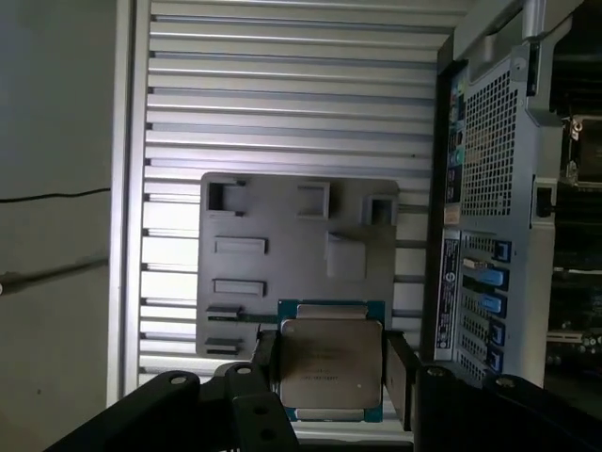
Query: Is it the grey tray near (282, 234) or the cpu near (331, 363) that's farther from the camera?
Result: the grey tray
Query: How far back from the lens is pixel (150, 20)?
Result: 412 mm
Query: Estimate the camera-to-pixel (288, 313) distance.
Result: 160 mm
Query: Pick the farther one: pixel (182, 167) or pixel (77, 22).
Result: pixel (77, 22)
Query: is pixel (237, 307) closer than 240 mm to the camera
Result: no
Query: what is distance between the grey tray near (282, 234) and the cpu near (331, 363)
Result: 263 mm
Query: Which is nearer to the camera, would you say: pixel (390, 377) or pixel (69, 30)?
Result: pixel (390, 377)
